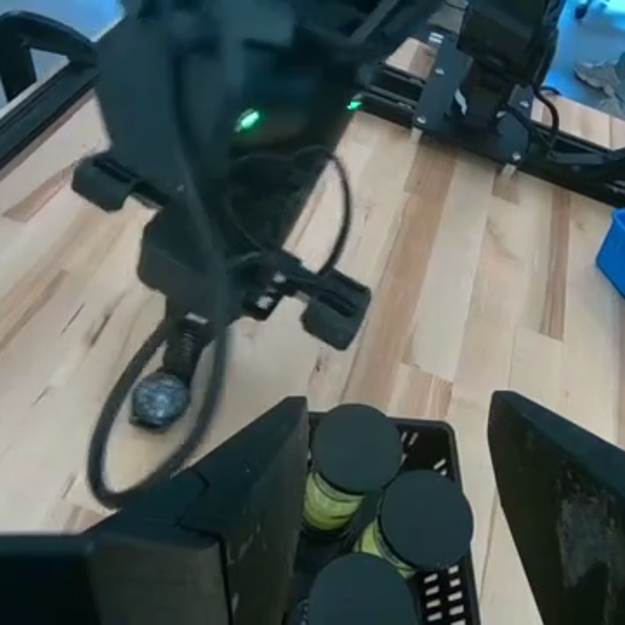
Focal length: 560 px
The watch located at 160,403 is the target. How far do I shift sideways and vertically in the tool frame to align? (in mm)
Go 132 mm left and 115 mm down.
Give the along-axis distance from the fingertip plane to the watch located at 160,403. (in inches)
I'd say 8.5 in.
